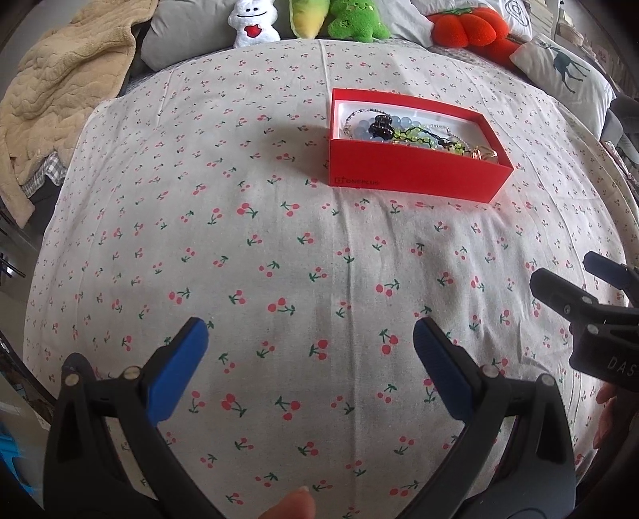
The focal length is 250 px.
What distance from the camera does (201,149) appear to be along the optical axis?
25.7 cm

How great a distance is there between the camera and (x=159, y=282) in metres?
0.17

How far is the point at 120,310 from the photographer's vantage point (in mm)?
165

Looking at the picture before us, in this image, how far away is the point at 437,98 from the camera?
0.971ft

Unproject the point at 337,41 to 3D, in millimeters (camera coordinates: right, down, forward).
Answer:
(55, -410, 348)

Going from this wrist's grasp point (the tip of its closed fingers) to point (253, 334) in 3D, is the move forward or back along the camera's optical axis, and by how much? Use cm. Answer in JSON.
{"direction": "forward", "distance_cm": 2.4}

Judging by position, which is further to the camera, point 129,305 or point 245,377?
point 129,305

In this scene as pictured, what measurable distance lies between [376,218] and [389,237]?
0.02 meters

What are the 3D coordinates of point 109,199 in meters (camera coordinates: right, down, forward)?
(-0.260, -0.068, 0.237)

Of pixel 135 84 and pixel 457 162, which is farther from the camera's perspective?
pixel 135 84

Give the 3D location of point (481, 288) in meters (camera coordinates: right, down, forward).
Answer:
(0.138, 0.029, 0.161)

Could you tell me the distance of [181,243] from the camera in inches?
7.51

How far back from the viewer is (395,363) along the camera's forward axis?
0.14 meters

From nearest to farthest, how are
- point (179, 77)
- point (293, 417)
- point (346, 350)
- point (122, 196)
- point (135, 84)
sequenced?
point (293, 417), point (346, 350), point (122, 196), point (179, 77), point (135, 84)

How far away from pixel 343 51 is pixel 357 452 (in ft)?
1.73

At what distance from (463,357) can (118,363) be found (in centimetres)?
23.1

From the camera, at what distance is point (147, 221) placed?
0.21 meters

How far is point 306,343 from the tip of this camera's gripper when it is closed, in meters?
0.03

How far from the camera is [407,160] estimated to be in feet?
0.59

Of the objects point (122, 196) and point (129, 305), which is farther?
point (122, 196)

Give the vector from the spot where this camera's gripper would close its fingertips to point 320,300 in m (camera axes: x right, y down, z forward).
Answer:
(0.008, -0.002, 0.035)

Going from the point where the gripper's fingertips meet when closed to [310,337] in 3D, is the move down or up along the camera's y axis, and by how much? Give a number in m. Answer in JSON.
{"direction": "down", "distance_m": 0.021}

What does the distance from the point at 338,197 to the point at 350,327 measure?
11.1 centimetres

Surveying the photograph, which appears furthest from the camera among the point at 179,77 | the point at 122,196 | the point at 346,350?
the point at 179,77

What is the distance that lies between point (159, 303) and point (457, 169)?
0.27 meters

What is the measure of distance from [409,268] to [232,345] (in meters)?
0.14

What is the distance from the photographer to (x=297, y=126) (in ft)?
0.85
